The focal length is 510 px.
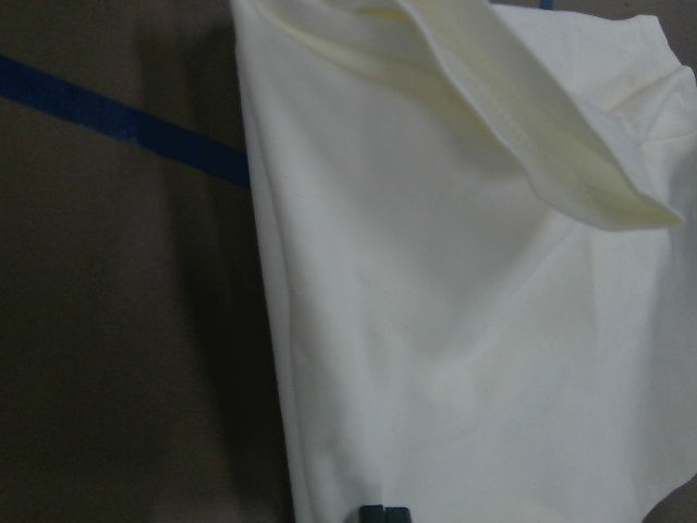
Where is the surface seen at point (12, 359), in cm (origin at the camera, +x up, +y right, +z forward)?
(-2.2, -7.9, 11.9)

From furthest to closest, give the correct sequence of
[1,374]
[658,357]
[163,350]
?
[658,357] → [163,350] → [1,374]

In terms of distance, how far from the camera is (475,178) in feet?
0.658

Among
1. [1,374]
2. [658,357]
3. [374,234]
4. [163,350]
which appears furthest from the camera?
[658,357]

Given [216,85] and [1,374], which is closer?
[1,374]

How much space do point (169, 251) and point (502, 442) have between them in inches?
5.85

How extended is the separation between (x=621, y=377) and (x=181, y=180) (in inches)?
9.44

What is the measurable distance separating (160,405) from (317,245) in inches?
2.52

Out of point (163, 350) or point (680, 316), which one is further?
point (680, 316)

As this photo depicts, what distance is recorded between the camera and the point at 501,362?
0.674 ft

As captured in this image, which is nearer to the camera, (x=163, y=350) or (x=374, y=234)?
(x=163, y=350)

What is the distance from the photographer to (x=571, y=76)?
10.05 inches

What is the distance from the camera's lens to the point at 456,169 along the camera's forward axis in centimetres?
19.7

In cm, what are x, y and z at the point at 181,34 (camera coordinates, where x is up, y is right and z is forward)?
(6.6, -4.8, 14.5)

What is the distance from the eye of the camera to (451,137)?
194 millimetres

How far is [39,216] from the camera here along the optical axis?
12.3 cm

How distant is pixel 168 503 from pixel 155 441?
0.018 m

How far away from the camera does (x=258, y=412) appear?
154 millimetres

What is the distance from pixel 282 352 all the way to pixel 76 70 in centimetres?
9.3

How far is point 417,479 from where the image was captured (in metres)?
0.174

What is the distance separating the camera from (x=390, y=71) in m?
0.183

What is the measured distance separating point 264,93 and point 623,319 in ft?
0.723

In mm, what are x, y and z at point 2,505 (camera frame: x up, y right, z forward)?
(-56, -80, 116)
